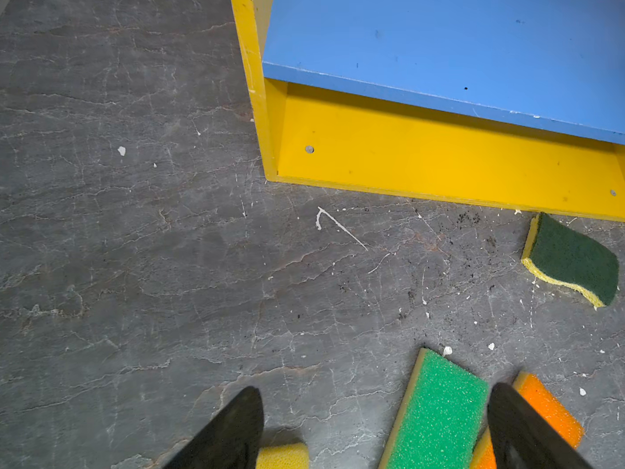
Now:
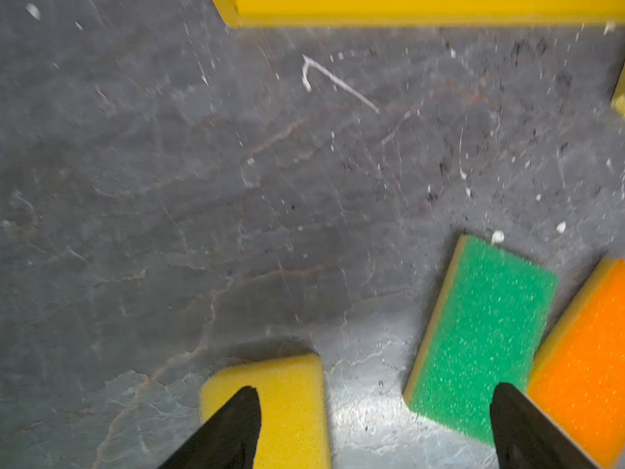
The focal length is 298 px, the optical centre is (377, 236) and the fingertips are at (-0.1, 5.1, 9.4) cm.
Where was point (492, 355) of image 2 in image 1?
[442, 448]
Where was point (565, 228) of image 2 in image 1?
[494, 347]
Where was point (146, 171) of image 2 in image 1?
[186, 278]
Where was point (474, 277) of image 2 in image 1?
[430, 382]
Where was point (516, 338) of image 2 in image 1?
[459, 433]
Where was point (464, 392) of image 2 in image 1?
out of view
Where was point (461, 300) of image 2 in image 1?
[420, 400]
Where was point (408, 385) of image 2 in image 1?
out of view
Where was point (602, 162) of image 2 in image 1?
[517, 301]
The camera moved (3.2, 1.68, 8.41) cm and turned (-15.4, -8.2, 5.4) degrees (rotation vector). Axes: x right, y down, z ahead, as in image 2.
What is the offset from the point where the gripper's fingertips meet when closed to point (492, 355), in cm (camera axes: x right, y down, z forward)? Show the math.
In image 1: (442, 448)
Lens distortion: small, but non-square pixels can throw off triangulation
Depth by eye ≈ 19.4 cm
Right of the camera ≈ 7.5 cm
Down from the camera ≈ 7.2 cm
Offset = (right, down, depth) − fingertips = (7.5, 7.2, 19.4) − (-0.1, 5.1, 9.4) = (7.6, 2.1, 10.0) cm
Between the fingers? no
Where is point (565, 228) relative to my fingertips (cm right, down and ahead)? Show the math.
In image 1: (494, 347)
Lens distortion: small, but non-square pixels can throw off triangulation
Depth by eye ≈ 22.9 cm
Right of the camera = (x − centre x) × depth / focal length = (565 − 377) × 22.9 / 298 = 14.4 cm
Down from the camera = (y − centre y) × depth / focal length = (228 − 236) × 22.9 / 298 = -0.6 cm
Offset = (right, down, depth) − fingertips = (14.4, -0.6, 22.9) − (-0.1, 5.1, 9.4) = (14.5, -5.7, 13.5) cm
Between the fingers? no
